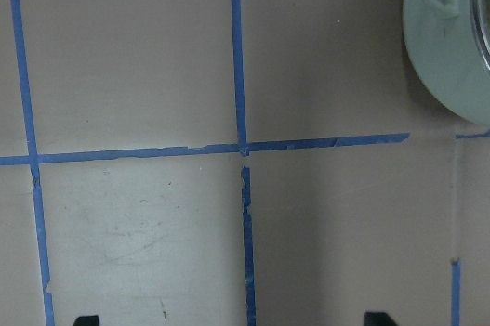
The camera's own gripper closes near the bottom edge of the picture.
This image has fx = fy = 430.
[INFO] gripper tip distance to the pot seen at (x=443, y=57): 36.3 centimetres
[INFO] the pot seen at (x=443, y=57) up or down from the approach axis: up
